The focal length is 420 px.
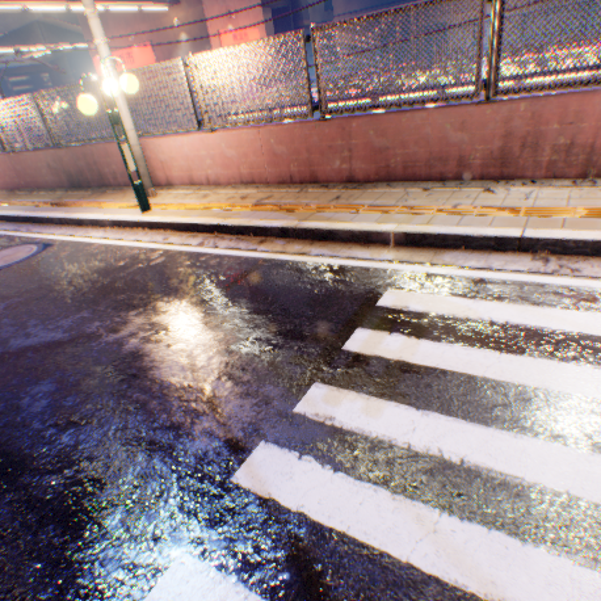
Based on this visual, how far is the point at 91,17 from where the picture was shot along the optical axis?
24.6ft

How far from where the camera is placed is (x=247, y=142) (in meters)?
7.90

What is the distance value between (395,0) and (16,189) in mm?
44368

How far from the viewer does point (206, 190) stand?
28.5 feet

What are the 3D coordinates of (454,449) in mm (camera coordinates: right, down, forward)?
(905, 880, 2425)

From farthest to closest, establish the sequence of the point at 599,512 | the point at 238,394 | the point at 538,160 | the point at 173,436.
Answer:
the point at 538,160 > the point at 238,394 > the point at 173,436 > the point at 599,512

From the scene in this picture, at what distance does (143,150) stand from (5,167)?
6172mm

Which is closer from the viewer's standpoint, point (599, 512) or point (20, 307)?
point (599, 512)

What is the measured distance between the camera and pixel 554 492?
6.89ft

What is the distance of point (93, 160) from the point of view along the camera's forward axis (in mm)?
10351

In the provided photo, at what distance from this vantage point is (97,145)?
1022 centimetres

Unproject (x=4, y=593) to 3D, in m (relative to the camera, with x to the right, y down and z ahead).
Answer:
(-1.51, 1.50, 2.02)

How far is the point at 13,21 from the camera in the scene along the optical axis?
102ft

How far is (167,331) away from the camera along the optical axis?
4.20 m

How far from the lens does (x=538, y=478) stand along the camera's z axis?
86.0 inches

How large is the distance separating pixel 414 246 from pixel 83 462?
4029mm

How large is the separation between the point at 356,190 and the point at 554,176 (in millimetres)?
2741

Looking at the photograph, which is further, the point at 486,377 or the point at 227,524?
the point at 486,377

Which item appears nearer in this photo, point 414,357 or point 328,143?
point 414,357

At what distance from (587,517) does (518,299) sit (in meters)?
2.14

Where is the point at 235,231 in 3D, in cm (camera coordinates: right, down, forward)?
(-98, -102, 640)

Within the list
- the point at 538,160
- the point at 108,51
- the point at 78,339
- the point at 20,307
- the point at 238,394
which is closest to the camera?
the point at 238,394

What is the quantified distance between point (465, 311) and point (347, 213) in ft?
9.02
